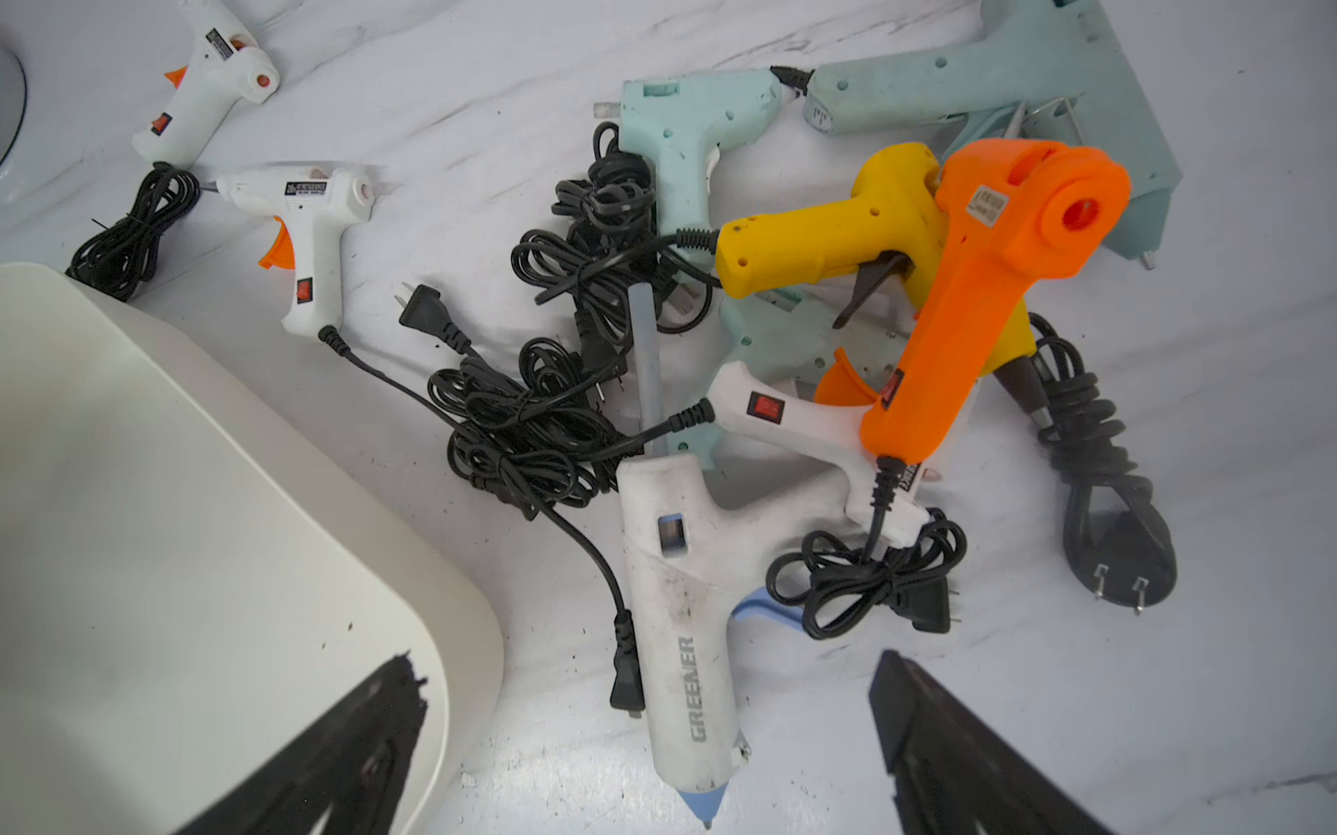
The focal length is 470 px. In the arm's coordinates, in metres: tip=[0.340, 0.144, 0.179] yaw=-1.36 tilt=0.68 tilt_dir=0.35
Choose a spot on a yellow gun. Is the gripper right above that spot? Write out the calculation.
Yellow gun: at (817, 245)
Where the gripper would land: (682, 599)
Error right in the picture ≈ 0.062 m
Error up in the picture ≈ 0.147 m
Picture right, in the arm's axes = (cos(yaw), sin(yaw)) = (cos(-1.36), sin(-1.36)) = (0.209, -0.978)
Picture up, in the arm's axes = (-sin(yaw), cos(yaw)) = (0.978, 0.209)
Move = error right × picture right + error up × picture up = 0.062 × (0.209, -0.978) + 0.147 × (0.978, 0.209) = (0.157, -0.030) m
New position = tip + move = (0.340, 0.144) + (0.157, -0.030) = (0.497, 0.114) m
Length of the move = √(0.157² + (-0.030)²) = 0.160 m
Lined up (within 0.02 m)? 0.160 ≥ 0.02, so no
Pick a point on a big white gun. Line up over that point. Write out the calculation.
Big white gun: at (679, 628)
Where the gripper would land: (682, 599)
Error right in the picture ≈ -0.002 m
Error up in the picture ≈ -0.012 m
Picture right, in the arm's axes = (cos(yaw), sin(yaw)) = (cos(-1.36), sin(-1.36)) = (0.209, -0.978)
Picture up, in the arm's axes = (-sin(yaw), cos(yaw)) = (0.978, 0.209)
Move = error right × picture right + error up × picture up = -0.002 × (0.209, -0.978) + (-0.012) × (0.978, 0.209) = (-0.012, -0.001) m
New position = tip + move = (0.340, 0.144) + (-0.012, -0.001) = (0.328, 0.143) m
Length of the move = √((-0.012)² + (-0.001)²) = 0.012 m
Lined up to begin with (within 0.02 m)? 0.012 < 0.02, so yes
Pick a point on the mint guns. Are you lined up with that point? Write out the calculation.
Mint guns: at (688, 138)
Where the gripper would land: (682, 599)
Error right in the picture ≈ 0.003 m
Error up in the picture ≈ 0.220 m
Picture right, in the arm's axes = (cos(yaw), sin(yaw)) = (cos(-1.36), sin(-1.36)) = (0.209, -0.978)
Picture up, in the arm's axes = (-sin(yaw), cos(yaw)) = (0.978, 0.209)
Move = error right × picture right + error up × picture up = 0.003 × (0.209, -0.978) + 0.220 × (0.978, 0.209) = (0.216, 0.043) m
New position = tip + move = (0.340, 0.144) + (0.216, 0.043) = (0.556, 0.187) m
Length of the move = √(0.216² + 0.043²) = 0.220 m
Lined up (within 0.02 m)? 0.220 ≥ 0.02, so no
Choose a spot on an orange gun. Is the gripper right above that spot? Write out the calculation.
Orange gun: at (962, 289)
Where the gripper would land: (682, 599)
Error right in the picture ≈ 0.100 m
Error up in the picture ≈ 0.106 m
Picture right, in the arm's axes = (cos(yaw), sin(yaw)) = (cos(-1.36), sin(-1.36)) = (0.209, -0.978)
Picture up, in the arm's axes = (-sin(yaw), cos(yaw)) = (0.978, 0.209)
Move = error right × picture right + error up × picture up = 0.100 × (0.209, -0.978) + 0.106 × (0.978, 0.209) = (0.125, -0.076) m
New position = tip + move = (0.340, 0.144) + (0.125, -0.076) = (0.465, 0.068) m
Length of the move = √(0.125² + (-0.076)²) = 0.146 m
Lined up (within 0.02 m)? 0.146 ≥ 0.02, so no
